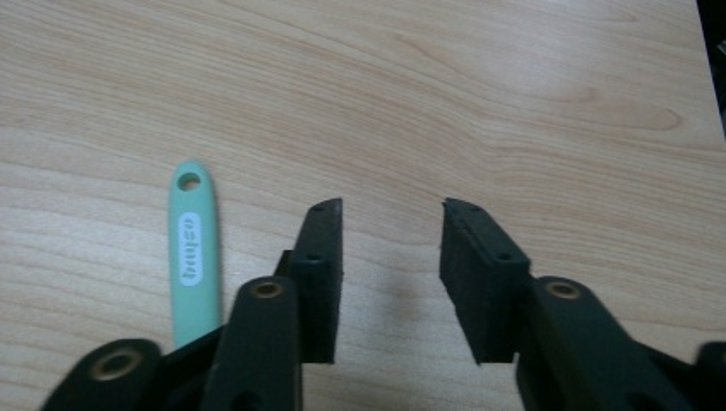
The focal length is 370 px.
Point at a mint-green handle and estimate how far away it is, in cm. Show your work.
Position in the image: (192, 209)
Opposite edges: (171, 254), (218, 252)
Size in pixels = sqrt((218 - 171)**2 + (254 - 252)**2) = 47 px
Actual size ~ 1.5 cm
Depth = focal length * actual size / size in pixels = 370 * 1.5 / 47 = 11.8 cm
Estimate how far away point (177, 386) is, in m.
0.062
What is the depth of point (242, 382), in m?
0.050
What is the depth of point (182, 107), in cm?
14.6
